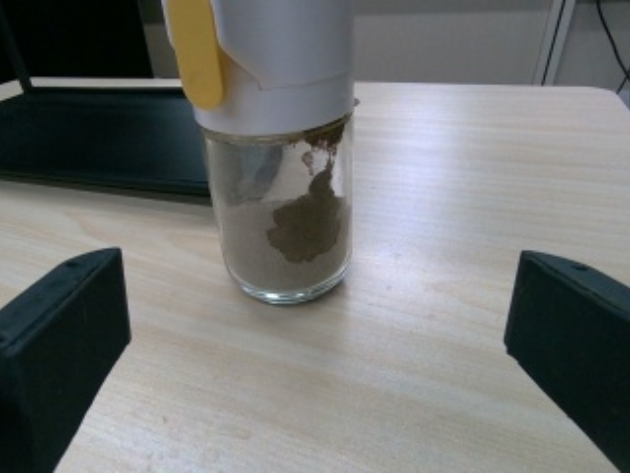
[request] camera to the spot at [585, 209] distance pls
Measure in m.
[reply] 0.243
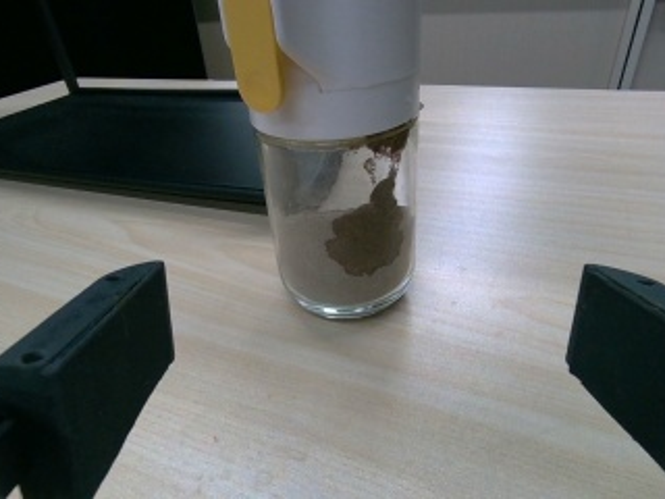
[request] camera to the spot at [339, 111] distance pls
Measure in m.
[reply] 0.126
